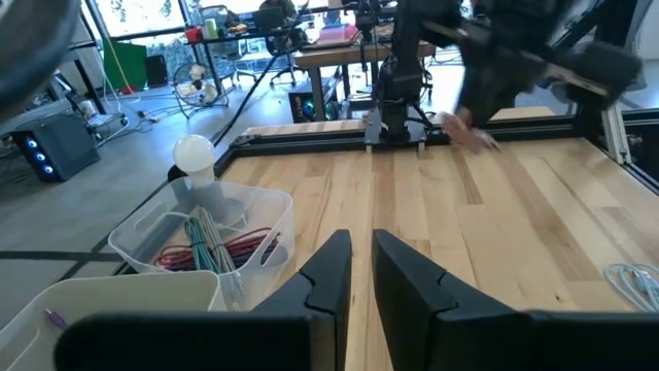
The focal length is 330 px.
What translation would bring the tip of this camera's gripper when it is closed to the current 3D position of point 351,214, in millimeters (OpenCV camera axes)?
(21, 21, 413)

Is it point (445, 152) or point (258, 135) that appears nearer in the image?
point (445, 152)

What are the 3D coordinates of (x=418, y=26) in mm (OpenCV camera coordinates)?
(86, -162, 330)

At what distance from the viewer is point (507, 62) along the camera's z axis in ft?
0.889

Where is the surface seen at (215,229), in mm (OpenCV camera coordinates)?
(-161, 55, 462)

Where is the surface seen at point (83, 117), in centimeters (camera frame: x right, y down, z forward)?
(-268.1, -77.1, 357.0)

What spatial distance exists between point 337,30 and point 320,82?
1.736 ft

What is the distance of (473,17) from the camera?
0.299 meters

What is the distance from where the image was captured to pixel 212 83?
438.1 centimetres

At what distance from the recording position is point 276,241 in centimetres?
39.1

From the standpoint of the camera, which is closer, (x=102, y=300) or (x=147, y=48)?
(x=102, y=300)

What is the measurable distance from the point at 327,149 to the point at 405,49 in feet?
0.855

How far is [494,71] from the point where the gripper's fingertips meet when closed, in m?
0.241

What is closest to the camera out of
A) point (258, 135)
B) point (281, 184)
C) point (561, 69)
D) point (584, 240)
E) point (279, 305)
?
point (279, 305)

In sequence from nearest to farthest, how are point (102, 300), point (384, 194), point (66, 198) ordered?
1. point (102, 300)
2. point (384, 194)
3. point (66, 198)

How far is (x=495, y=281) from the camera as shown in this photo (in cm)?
37.6

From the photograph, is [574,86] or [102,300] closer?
[574,86]

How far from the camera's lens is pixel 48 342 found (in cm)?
33.4

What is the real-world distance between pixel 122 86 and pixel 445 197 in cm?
541.8

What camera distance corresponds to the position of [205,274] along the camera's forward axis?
1.073 feet

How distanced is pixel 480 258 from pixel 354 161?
334mm

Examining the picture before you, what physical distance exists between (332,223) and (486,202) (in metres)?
0.236

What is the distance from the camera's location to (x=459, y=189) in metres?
0.546

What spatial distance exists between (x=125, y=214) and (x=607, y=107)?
2.655 meters

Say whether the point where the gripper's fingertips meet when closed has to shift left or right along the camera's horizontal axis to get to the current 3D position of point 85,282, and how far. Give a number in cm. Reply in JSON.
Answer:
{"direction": "left", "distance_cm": 26.4}

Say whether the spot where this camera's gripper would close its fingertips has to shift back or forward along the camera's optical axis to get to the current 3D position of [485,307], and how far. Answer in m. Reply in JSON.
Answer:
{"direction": "back", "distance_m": 0.051}

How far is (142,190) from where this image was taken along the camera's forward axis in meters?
2.617
